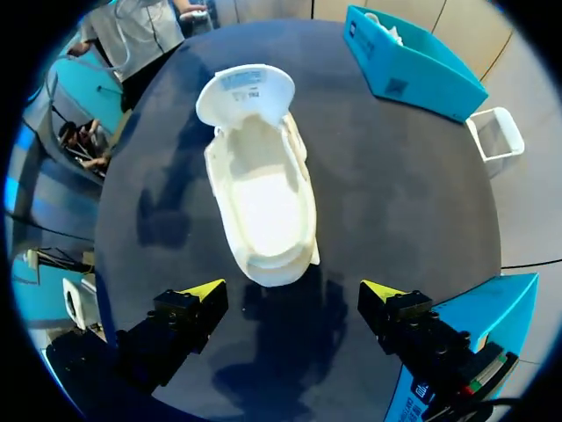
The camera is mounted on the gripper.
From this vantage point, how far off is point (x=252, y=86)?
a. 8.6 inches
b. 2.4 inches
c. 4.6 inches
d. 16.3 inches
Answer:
c
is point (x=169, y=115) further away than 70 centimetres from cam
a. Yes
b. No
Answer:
b
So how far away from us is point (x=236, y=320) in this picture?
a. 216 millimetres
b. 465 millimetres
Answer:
a
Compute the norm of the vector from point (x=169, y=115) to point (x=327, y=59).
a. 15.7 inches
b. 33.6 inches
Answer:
a
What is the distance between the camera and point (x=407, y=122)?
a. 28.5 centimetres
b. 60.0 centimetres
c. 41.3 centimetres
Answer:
a
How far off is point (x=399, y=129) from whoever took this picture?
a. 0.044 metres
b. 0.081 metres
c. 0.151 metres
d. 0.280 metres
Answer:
d
